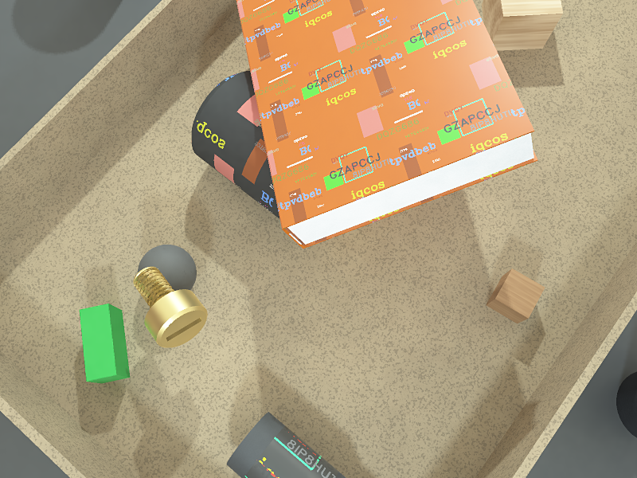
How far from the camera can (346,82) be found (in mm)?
379

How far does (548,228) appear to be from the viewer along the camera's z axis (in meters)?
0.471

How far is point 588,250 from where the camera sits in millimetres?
465

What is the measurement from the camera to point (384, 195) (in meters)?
0.350

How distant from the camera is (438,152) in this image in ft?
1.100

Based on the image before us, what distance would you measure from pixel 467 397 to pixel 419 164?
194 millimetres

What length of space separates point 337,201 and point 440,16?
0.446 ft

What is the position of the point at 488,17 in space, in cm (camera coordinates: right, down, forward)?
(14.6, -19.0, 51.1)

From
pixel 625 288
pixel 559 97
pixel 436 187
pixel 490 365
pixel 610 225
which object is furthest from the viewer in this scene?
pixel 559 97

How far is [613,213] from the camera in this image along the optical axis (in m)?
0.473

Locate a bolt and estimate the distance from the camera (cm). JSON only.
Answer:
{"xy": [169, 309], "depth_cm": 37.8}

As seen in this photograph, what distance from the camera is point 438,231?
1.547ft

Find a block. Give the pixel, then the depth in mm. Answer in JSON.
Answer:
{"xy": [103, 343], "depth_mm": 421}

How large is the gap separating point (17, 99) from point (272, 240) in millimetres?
259

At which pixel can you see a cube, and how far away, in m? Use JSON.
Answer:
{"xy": [521, 22], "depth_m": 0.480}

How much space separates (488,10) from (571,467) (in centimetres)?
37.0

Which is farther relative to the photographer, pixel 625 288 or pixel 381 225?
pixel 381 225

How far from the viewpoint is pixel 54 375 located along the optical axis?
445 millimetres

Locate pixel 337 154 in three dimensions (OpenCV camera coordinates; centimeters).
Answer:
(1.1, -5.2, 36.1)

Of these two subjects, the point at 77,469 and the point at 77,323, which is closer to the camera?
the point at 77,469
